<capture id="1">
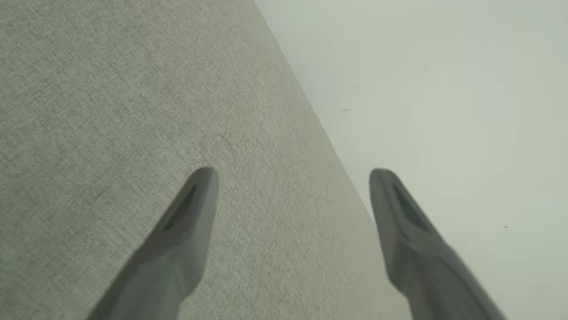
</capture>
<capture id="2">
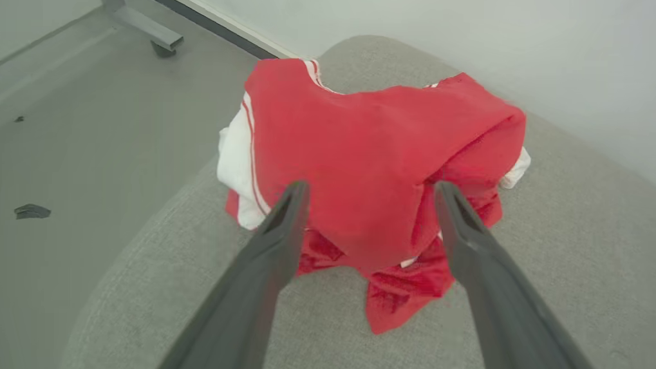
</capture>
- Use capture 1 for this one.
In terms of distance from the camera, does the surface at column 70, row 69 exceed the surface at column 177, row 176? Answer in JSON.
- {"value": false}
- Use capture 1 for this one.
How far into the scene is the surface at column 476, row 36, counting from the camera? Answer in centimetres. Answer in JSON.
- {"value_cm": 57.9}
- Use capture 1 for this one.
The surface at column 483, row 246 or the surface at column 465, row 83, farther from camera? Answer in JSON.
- {"value": "surface at column 483, row 246"}
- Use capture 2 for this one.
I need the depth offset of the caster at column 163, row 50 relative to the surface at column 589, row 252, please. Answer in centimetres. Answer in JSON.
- {"value_cm": 47.3}
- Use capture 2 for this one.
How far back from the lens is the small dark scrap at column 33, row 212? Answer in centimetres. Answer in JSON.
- {"value_cm": 56.6}
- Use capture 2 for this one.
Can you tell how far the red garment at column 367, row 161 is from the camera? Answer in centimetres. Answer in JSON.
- {"value_cm": 17.7}
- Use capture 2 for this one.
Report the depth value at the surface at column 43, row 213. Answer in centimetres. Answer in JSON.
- {"value_cm": 56.7}
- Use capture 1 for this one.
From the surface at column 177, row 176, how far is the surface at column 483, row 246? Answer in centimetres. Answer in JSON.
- {"value_cm": 81.6}
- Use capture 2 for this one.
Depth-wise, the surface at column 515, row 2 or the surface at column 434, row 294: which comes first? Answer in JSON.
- {"value": "surface at column 434, row 294"}
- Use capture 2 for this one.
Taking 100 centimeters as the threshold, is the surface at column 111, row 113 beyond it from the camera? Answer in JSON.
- {"value": false}
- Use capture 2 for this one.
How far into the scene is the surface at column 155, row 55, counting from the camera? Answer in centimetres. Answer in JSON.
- {"value_cm": 78.0}
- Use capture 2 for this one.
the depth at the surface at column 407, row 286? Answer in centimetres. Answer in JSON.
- {"value_cm": 22.2}
